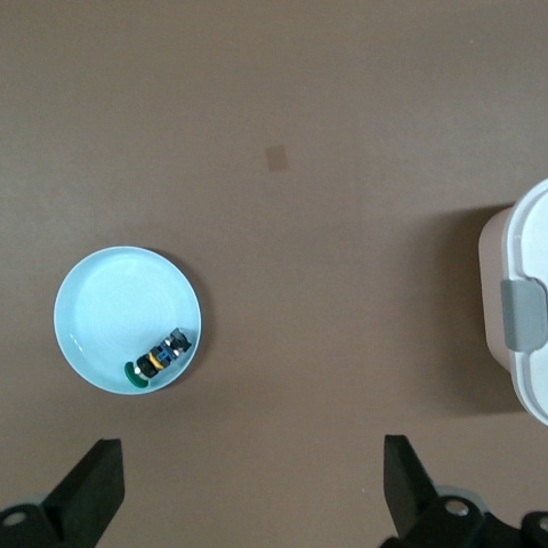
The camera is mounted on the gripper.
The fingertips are 387 mm off the table.
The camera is 545 mm above the table.
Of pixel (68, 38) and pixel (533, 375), pixel (533, 375) is higher.
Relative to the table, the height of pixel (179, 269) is 18 mm.
